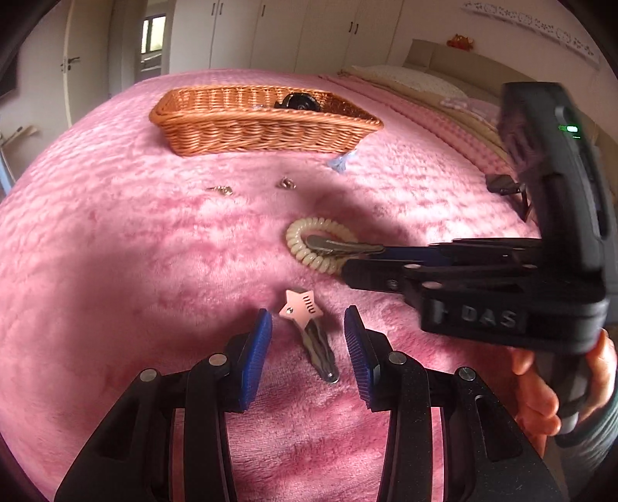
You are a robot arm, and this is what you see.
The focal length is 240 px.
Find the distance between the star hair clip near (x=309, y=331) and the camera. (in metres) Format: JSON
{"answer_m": 0.12}
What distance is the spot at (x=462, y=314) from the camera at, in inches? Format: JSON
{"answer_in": 3}
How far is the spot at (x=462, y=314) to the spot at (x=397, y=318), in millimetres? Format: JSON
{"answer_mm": 78}
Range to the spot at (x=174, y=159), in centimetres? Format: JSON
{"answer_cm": 23}
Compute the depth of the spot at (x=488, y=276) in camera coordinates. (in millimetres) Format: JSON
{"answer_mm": 72}
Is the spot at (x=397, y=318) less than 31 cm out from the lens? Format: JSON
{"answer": true}
